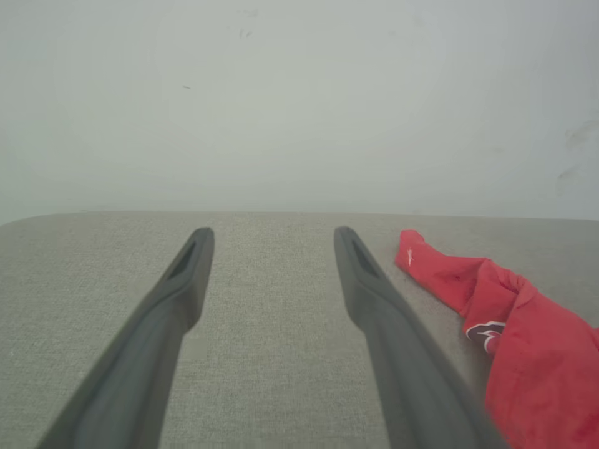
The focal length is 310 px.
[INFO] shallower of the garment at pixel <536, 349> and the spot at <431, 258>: the garment at pixel <536, 349>
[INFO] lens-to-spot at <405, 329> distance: 68 mm
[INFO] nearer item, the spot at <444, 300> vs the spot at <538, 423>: the spot at <538, 423>
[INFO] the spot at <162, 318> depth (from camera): 69 mm
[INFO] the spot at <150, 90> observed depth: 529 mm
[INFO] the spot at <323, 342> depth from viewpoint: 265 mm
